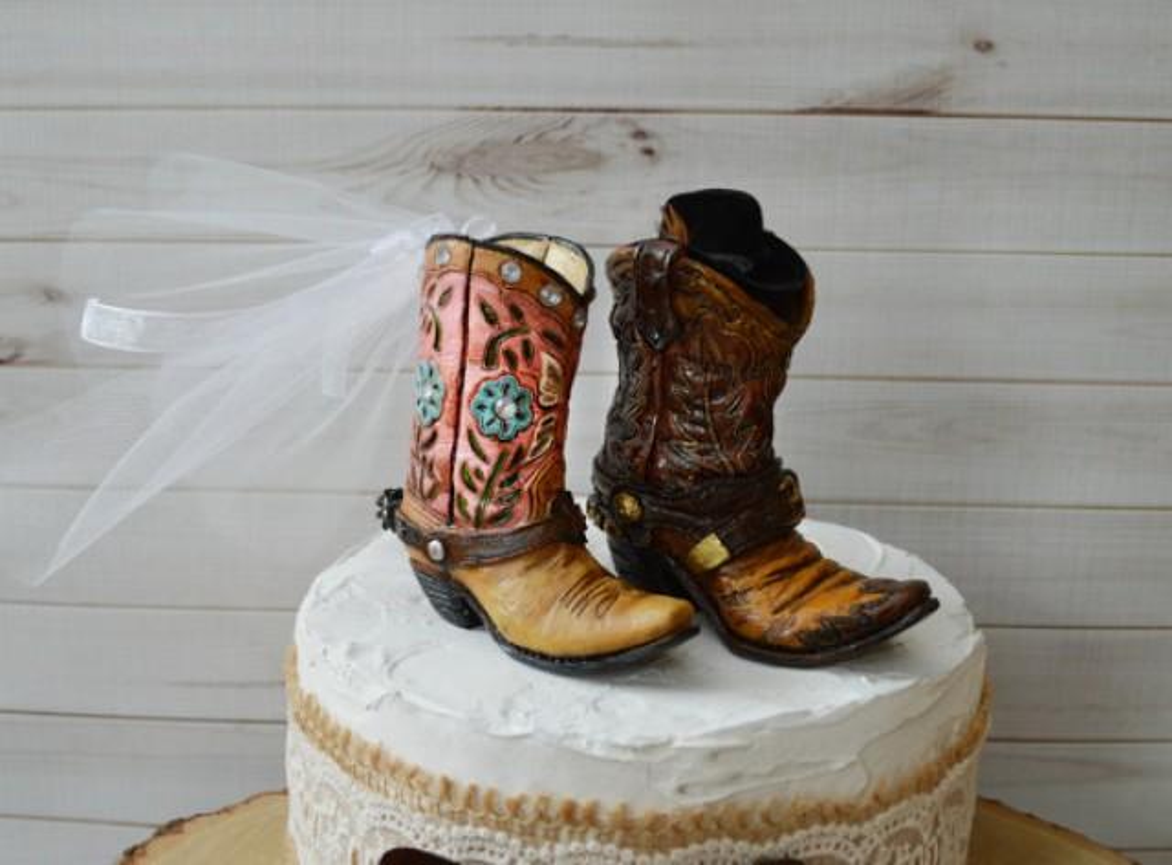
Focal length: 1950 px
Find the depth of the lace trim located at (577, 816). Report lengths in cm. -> Approximately 39.1 cm.
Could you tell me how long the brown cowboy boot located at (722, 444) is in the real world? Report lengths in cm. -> Approximately 10.3 cm.
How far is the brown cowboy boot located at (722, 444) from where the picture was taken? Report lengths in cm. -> Approximately 43.0 cm.
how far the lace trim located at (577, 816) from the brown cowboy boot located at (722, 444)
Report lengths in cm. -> Approximately 9.0 cm.
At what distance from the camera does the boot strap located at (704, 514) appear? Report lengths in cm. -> Approximately 43.3 cm.
